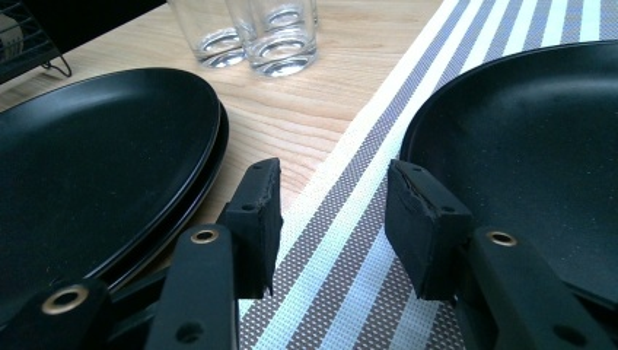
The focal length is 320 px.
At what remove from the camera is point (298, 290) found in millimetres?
137

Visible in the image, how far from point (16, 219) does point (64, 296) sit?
0.554ft

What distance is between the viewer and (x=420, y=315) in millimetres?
121

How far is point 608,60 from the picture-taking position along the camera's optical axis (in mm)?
173

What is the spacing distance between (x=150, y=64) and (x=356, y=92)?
0.808ft

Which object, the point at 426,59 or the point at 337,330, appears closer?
the point at 337,330

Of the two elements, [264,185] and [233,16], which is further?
[233,16]

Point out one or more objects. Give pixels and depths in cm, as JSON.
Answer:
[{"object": "striped placemat", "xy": [350, 241], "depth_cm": 14.9}]

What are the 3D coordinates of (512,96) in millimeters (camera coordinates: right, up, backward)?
(117, 45, -180)

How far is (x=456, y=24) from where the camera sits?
287 millimetres

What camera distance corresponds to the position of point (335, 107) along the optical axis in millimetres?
229

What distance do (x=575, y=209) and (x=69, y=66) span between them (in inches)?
20.16

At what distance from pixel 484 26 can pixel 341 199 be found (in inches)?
8.78

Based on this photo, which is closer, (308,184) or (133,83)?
(308,184)

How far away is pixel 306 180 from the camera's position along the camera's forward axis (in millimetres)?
183

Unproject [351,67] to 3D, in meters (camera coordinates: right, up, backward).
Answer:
(0.037, 0.090, -0.264)

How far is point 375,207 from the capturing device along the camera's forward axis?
0.160 metres

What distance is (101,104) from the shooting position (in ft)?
0.816
